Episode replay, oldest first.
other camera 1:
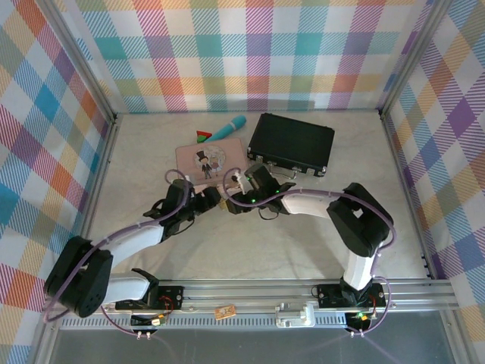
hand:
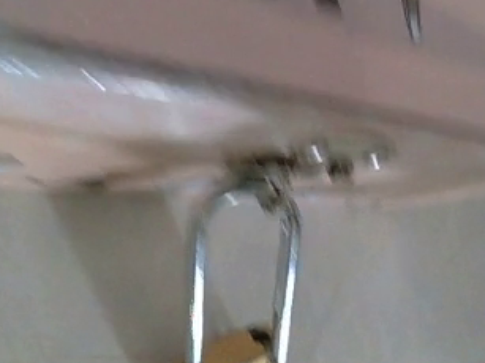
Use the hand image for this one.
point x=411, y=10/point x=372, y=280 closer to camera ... point x=411, y=10
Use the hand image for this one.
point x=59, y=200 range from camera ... 15.7 cm
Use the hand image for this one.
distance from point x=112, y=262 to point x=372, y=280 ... 10.4 cm
